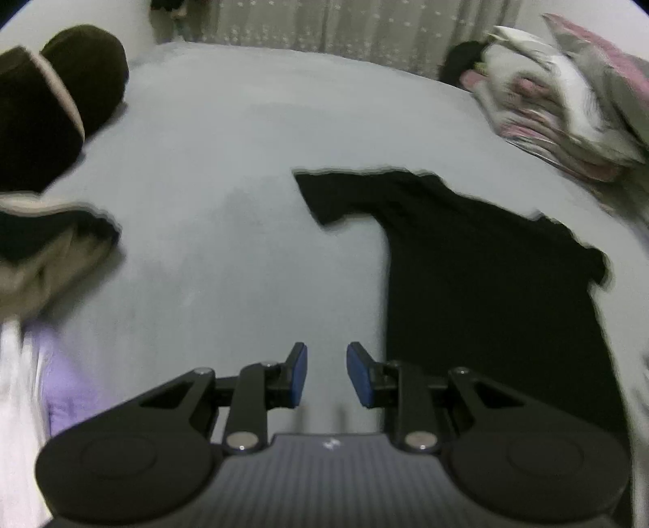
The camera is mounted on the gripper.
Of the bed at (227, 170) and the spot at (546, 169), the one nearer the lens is the bed at (227, 170).
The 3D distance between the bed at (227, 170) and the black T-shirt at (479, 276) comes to 330 mm.
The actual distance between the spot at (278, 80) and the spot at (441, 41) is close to 1723 mm.
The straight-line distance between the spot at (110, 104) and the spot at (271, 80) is 419 mm.
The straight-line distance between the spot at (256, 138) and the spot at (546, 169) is 798 mm.
